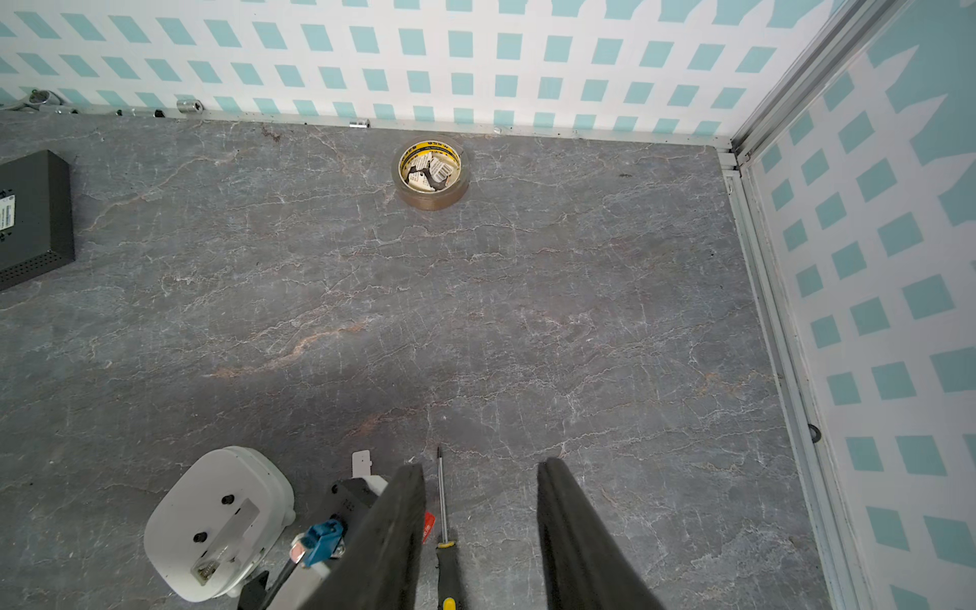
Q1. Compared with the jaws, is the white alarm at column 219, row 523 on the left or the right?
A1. Left.

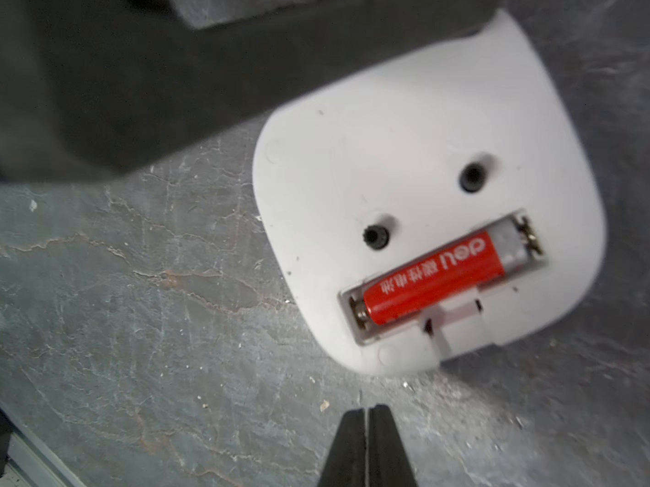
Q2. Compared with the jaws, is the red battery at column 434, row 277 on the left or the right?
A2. Right.

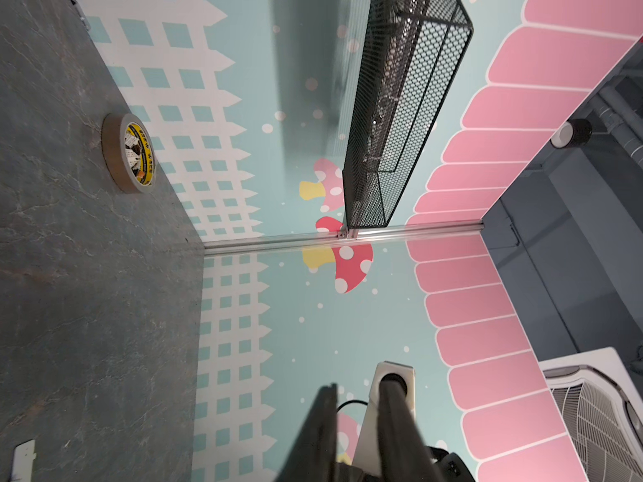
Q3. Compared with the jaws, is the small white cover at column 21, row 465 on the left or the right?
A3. Left.

